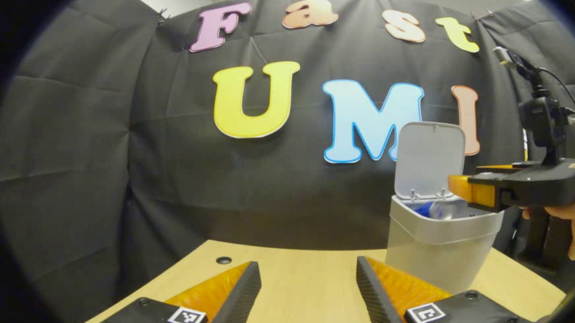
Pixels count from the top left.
How far does the wooden table located at (306,322) sit from the spot at pixel (295,315)? Answer in centimeters. Answer: 3.6 cm.
Checking: how far is the spot at pixel (285,105) from my camera right now? Answer in centimeters. Answer: 73.4 cm.
Which is closer to the camera if you compare the wooden table located at (306,322) and the grey desktop bin located at (440,243)? Answer: The grey desktop bin.
What distance is the spot at pixel (295,315) from the camera at? Answer in centimeters. Answer: 37.0 cm.
What distance separates the spot at pixel (292,236) from the camera? Answer in centimeters. Answer: 75.5 cm.
